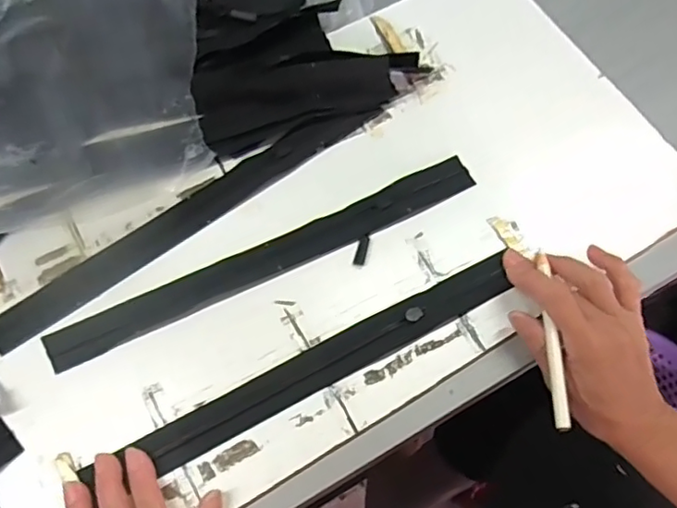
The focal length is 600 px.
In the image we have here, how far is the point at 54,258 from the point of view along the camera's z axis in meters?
0.46

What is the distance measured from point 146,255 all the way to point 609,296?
13.51 inches

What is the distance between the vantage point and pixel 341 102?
0.52 m

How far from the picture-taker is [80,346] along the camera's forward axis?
0.43m

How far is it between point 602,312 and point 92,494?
367 millimetres

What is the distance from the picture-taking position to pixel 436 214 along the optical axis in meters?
0.49

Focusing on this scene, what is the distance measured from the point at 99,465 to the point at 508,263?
12.85 inches

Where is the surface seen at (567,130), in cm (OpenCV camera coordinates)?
(21.5, -11.5, 56.8)

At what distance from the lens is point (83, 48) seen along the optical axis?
0.38 metres

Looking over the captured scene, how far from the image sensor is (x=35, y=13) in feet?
1.12

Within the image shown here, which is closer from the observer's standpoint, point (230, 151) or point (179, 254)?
point (179, 254)

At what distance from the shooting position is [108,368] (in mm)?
427

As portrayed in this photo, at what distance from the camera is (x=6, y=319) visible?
44.0 cm

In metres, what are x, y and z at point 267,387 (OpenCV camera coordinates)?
(-0.051, 0.097, 0.428)

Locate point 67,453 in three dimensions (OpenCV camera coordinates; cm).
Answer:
(-18.5, 13.6, 40.2)

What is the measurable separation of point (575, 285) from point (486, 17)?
0.30 metres

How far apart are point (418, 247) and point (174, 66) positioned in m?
0.23

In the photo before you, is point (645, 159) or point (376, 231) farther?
point (645, 159)

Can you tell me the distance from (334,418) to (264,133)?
0.24 meters

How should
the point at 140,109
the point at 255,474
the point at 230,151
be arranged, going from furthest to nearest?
the point at 230,151 > the point at 140,109 > the point at 255,474

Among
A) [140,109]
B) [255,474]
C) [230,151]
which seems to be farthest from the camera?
[230,151]

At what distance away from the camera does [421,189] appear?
1.622 feet
